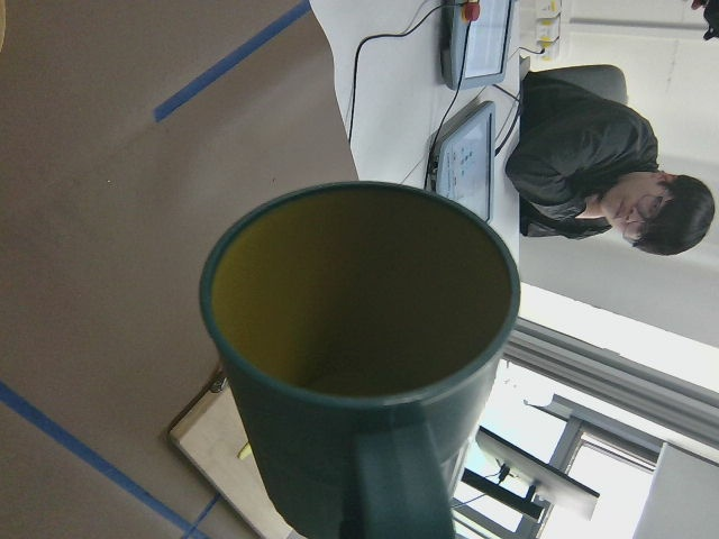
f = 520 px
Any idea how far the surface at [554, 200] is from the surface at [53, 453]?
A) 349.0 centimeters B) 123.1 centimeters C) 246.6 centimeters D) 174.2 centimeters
B
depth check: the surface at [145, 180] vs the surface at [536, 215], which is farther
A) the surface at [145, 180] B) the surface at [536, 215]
B
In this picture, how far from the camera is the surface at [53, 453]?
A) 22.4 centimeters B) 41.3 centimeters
B
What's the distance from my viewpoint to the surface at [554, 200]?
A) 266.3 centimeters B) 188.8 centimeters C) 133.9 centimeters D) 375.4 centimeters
C
